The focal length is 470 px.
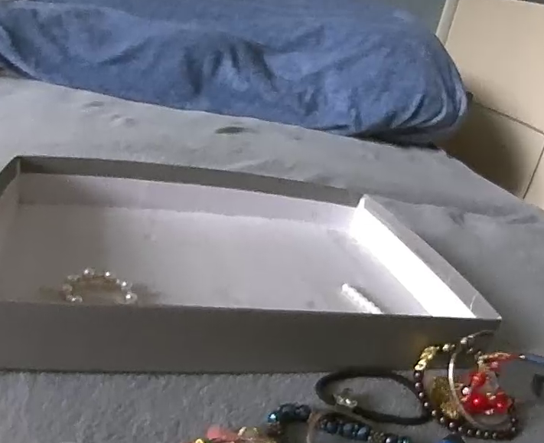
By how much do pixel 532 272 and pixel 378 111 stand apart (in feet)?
2.086

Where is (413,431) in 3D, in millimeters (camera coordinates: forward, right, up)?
(198, 68, -96)

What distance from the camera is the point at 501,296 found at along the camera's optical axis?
38.8 centimetres

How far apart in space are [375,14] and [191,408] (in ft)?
4.074

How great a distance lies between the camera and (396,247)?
364mm

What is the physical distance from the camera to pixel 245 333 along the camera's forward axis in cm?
19.5

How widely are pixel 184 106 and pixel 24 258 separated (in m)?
0.774

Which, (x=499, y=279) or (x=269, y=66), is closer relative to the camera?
(x=499, y=279)

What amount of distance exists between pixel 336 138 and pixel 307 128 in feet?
0.268

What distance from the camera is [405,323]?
0.223 m

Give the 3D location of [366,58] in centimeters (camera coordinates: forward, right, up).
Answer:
(107.4, 22.1, 39.7)

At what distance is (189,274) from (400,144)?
95.3cm

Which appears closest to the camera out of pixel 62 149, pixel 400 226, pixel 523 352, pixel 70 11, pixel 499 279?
pixel 523 352

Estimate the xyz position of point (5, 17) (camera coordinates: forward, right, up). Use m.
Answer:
(0.841, -0.559, 0.474)

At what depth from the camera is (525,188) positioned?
153.0 centimetres

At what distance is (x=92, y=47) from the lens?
3.027ft

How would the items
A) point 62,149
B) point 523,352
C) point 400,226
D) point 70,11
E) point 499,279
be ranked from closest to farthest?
1. point 523,352
2. point 400,226
3. point 499,279
4. point 62,149
5. point 70,11

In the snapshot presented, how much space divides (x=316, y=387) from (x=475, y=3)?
217.1 centimetres

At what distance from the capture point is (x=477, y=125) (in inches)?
70.58

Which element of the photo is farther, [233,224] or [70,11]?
[70,11]

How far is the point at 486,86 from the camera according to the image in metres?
1.757

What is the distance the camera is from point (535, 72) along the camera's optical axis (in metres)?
1.519

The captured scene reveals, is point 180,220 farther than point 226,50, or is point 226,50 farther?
point 226,50
